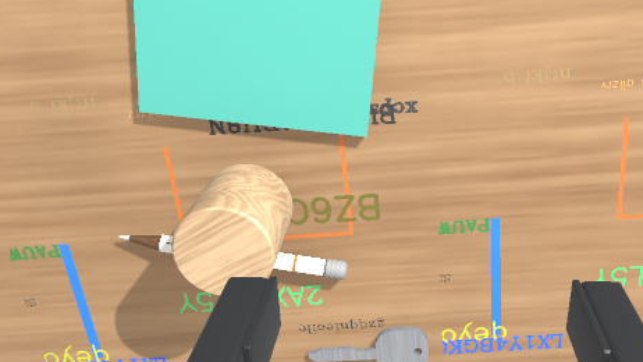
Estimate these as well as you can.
Q1. The key at (x=386, y=351): lateral and vertical shift needed to align the TCP? Tell me briefly.
A1. You point straight at the key at (x=386, y=351) after moving 2 cm left and 10 cm down.

Q2. The point at (x=343, y=17): lateral and vertical shift needed to align the TCP? Tell me briefly.
A2. You point straight at the point at (x=343, y=17) after moving 3 cm left and 6 cm up.

Q3. The point at (x=540, y=35): lateral and vertical shift needed to align the TCP? Tell me briefly.
A3. You point straight at the point at (x=540, y=35) after moving 5 cm right and 5 cm up.

Q4. The point at (x=162, y=18): lateral and vertical shift needed to align the TCP? Tell me briefly.
A4. You point straight at the point at (x=162, y=18) after moving 10 cm left and 6 cm up.

Q5. need to line the fingers up with the pencil at (x=283, y=262), which way, left or right? Tell me briefly.
A5. Aligning the TCP with the pencil at (x=283, y=262) requires a shift to the left.

